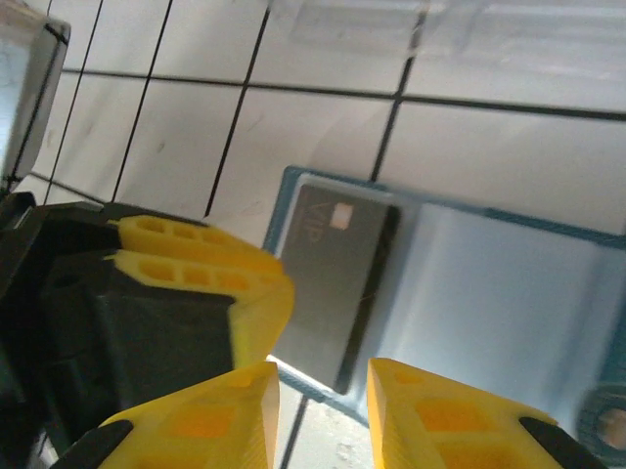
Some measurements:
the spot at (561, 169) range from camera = 5.7 in
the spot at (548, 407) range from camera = 5.1 in
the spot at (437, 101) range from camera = 6.8 in
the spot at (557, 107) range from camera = 5.8 in
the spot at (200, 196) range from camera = 9.5 in
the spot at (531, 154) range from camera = 5.9 in
